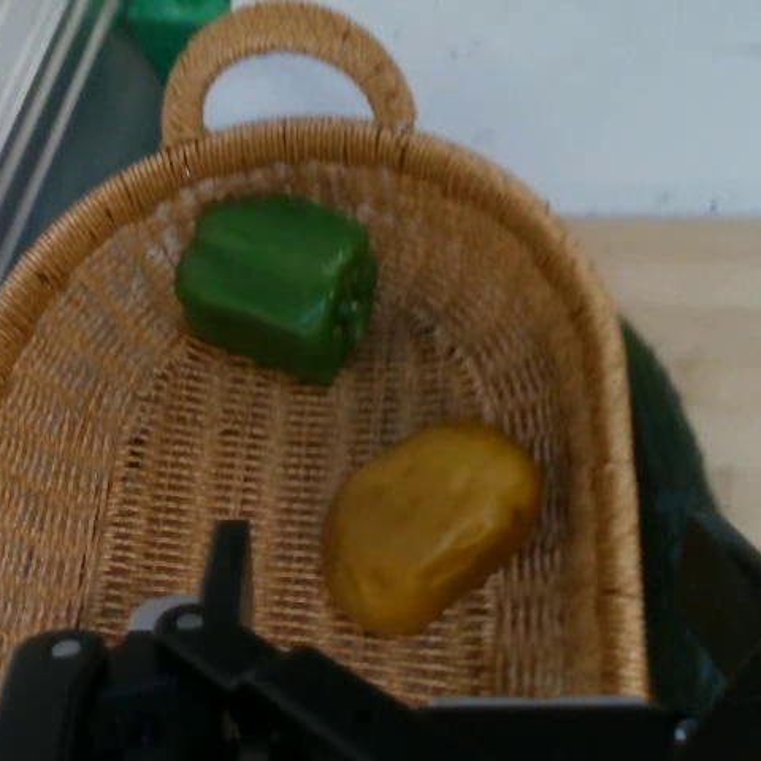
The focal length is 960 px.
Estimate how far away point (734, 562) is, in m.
0.150
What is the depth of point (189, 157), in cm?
41.5
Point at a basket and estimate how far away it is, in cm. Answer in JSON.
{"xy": [26, 474], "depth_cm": 41.9}
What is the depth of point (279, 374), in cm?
43.9
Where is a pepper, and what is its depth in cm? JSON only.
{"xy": [276, 282], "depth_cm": 38.7}
